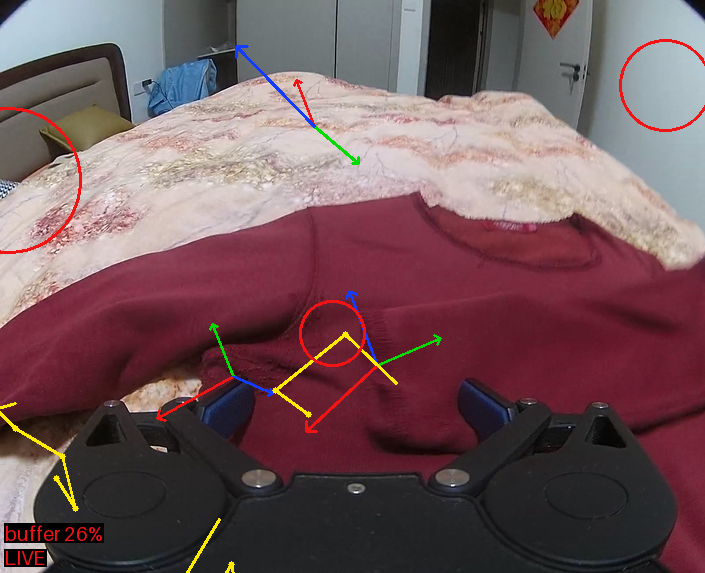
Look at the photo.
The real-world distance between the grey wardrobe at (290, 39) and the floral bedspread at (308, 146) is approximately 235.2 centimetres.
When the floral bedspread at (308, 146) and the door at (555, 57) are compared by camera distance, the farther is the door.
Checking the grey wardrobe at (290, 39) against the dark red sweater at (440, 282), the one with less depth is the dark red sweater.
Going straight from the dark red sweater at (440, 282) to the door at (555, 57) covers 243.1 centimetres.
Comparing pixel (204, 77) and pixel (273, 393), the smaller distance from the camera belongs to pixel (273, 393).
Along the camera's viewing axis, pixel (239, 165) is 39.4 centimetres out.
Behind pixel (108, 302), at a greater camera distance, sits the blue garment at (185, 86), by 160.0 centimetres.
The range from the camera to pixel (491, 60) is 282.1 centimetres.
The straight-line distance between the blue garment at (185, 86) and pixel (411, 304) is 254.3 centimetres.
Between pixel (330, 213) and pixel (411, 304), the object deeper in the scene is pixel (330, 213).
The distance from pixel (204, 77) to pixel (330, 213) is 240.0 centimetres.
